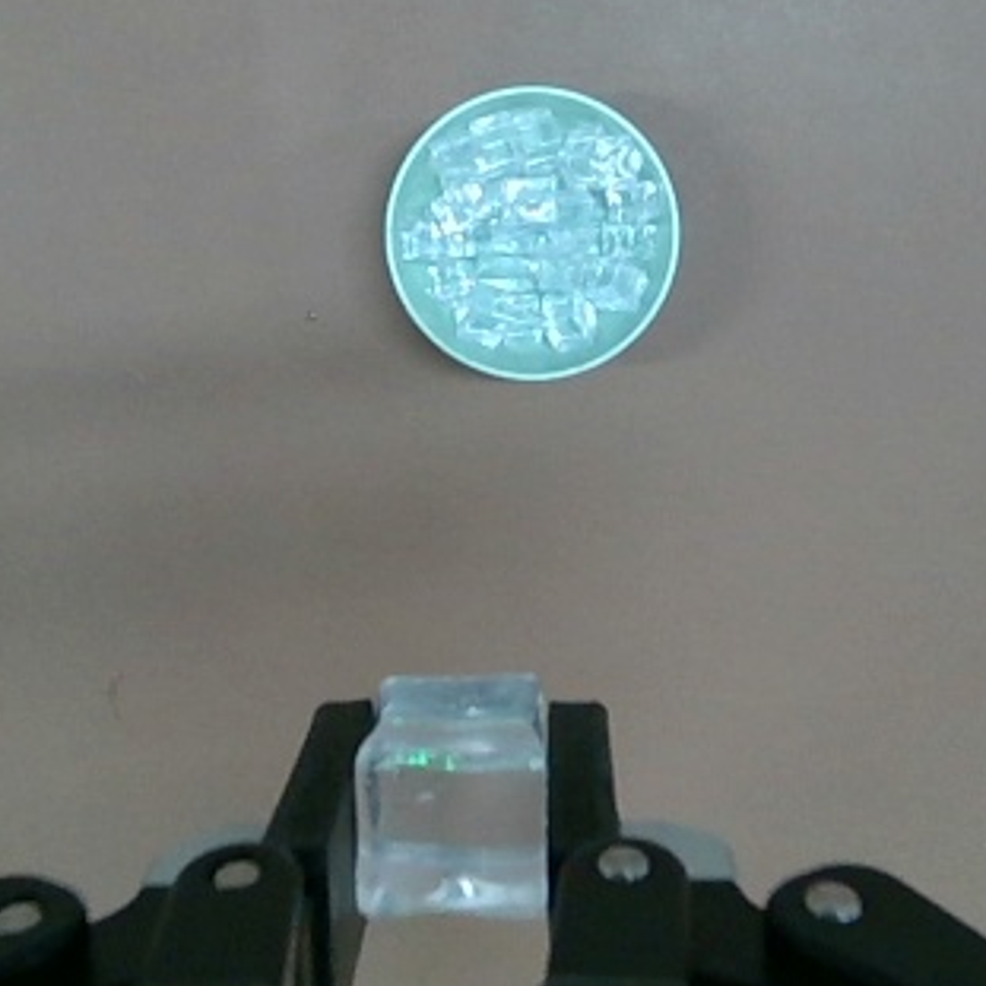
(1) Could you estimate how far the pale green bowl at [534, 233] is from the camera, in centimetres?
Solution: 58 cm.
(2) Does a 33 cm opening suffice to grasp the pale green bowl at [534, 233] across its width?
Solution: Yes.
